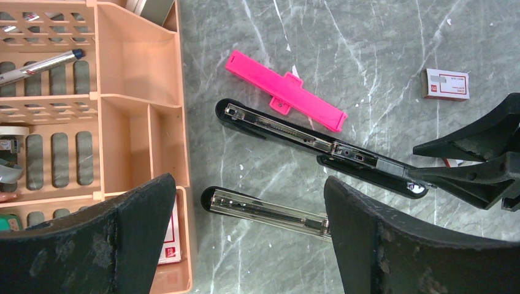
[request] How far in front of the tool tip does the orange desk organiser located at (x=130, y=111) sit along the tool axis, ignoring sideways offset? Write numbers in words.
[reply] one hundred eleven millimetres
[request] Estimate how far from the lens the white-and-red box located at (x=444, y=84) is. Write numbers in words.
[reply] three hundred sixty-five millimetres
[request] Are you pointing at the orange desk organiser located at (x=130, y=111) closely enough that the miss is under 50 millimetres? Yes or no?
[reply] no
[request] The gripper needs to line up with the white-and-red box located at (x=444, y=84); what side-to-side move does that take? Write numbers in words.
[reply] two hundred sixty-two millimetres right
